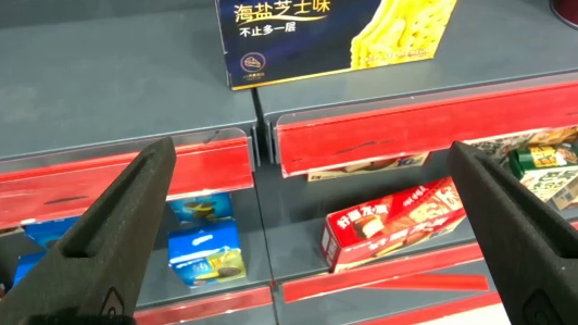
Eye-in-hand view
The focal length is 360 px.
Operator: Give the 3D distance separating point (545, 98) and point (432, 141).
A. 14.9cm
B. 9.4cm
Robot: B
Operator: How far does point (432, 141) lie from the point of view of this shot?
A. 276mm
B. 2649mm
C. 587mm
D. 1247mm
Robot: A
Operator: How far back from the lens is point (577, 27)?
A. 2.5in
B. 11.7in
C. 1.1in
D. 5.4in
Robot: B
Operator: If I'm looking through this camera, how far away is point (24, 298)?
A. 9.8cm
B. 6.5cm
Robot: B
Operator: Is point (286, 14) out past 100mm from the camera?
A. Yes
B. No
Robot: A
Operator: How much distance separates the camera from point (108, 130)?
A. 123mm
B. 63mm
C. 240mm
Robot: C
